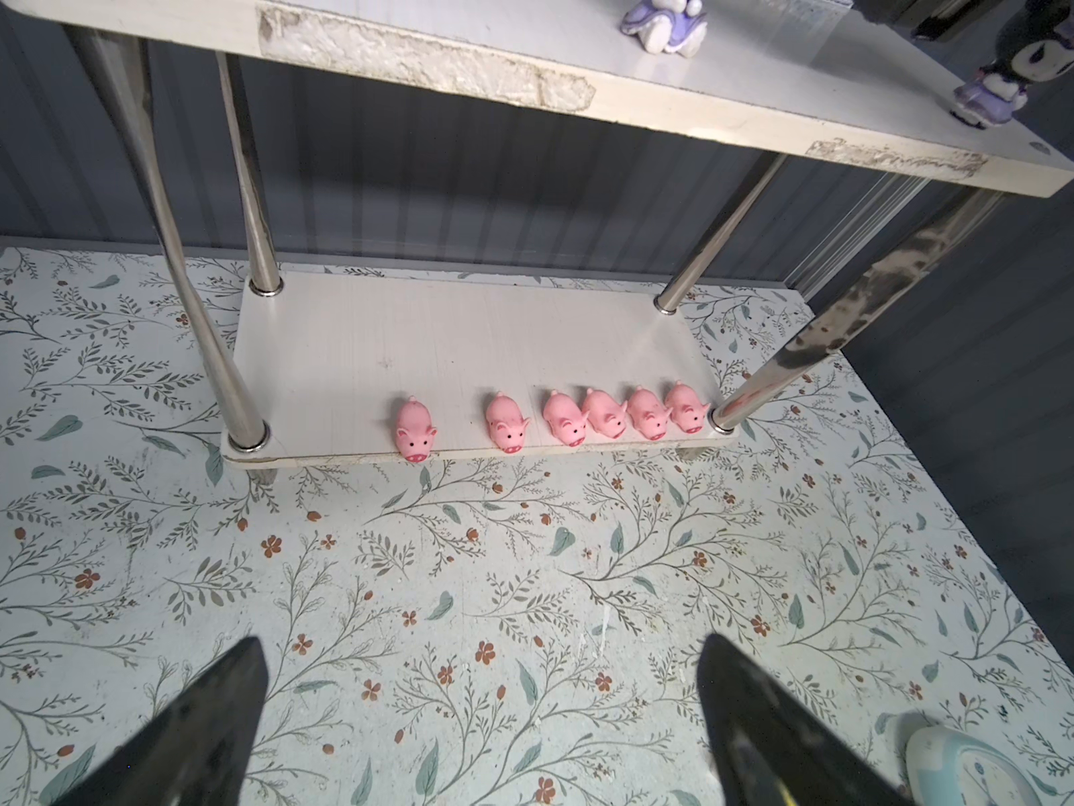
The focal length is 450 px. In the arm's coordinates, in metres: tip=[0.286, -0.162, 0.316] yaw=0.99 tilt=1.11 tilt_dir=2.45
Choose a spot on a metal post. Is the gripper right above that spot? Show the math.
Metal post: at (111, 54)
Where the gripper would land: (390, 736)
Error right in the image ≈ -0.125 m
Error up in the image ≈ 0.157 m
Image right, in the arm's axes = (cos(yaw), sin(yaw)) = (cos(0.99), sin(0.99)) = (0.549, 0.836)
Image up, in the arm's axes = (-sin(yaw), cos(yaw)) = (-0.836, 0.549)
Move = error right × image right + error up × image up = -0.125 × (0.549, 0.836) + 0.157 × (-0.836, 0.549) = (-0.200, -0.018) m
New position = tip + move = (0.286, -0.162) + (-0.200, -0.018) = (0.086, -0.180) m
Length of the move = √((-0.200)² + (-0.018)²) = 0.201 m
Lined up (within 0.02 m)? 0.201 ≥ 0.02, so no
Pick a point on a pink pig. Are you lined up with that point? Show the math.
Pink pig: at (415, 434)
Where the gripper would land: (390, 736)
Error right in the image ≈ -0.005 m (measured in the arm's xy plane; from this camera angle, the point appears right of the landing spot)
Error up in the image ≈ 0.184 m
Image right, in the arm's axes = (cos(yaw), sin(yaw)) = (cos(0.99), sin(0.99)) = (0.549, 0.836)
Image up, in the arm's axes = (-sin(yaw), cos(yaw)) = (-0.836, 0.549)
Move = error right × image right + error up × image up = -0.005 × (0.549, 0.836) + 0.184 × (-0.836, 0.549) = (-0.157, 0.097) m
New position = tip + move = (0.286, -0.162) + (-0.157, 0.097) = (0.129, -0.065) m
Length of the move = √((-0.157)² + 0.097²) = 0.185 m
Lined up (within 0.02 m)? 0.185 ≥ 0.02, so no
